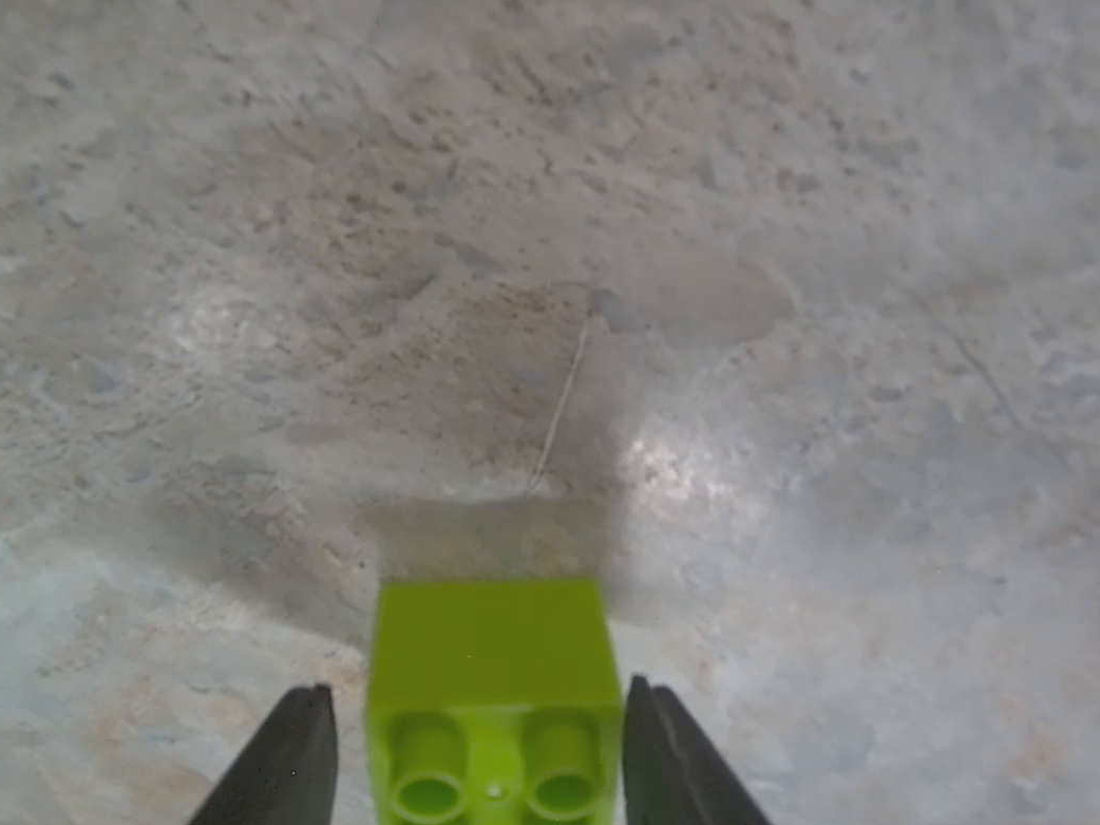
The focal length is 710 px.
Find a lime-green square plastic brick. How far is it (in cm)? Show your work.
Location: (492, 724)
Edge pixels: (368, 741), (620, 736)
Size in pixels = √((620 - 368)² + (741 - 736)²) = 252 px
True size ≈ 3.0 cm
Depth = focal length · true size / size in pixels = 710 · 3.0 / 252 = 8.5 cm
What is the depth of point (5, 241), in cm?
7.4
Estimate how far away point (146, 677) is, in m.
0.102
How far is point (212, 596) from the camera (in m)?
0.095
